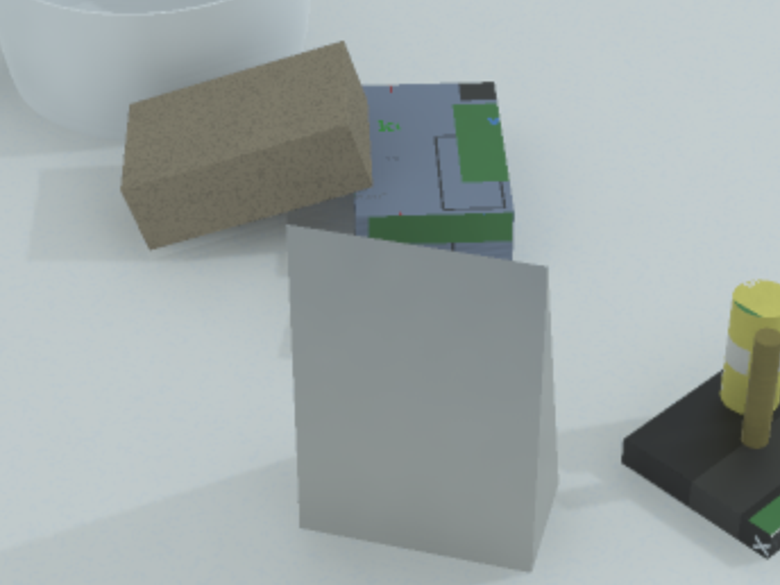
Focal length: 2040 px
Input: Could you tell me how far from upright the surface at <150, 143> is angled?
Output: 73°.
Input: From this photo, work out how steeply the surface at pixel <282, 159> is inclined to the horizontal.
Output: 90°.
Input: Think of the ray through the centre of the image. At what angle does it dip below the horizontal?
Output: 38°.
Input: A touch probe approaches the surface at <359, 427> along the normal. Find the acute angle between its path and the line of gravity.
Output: 90°.
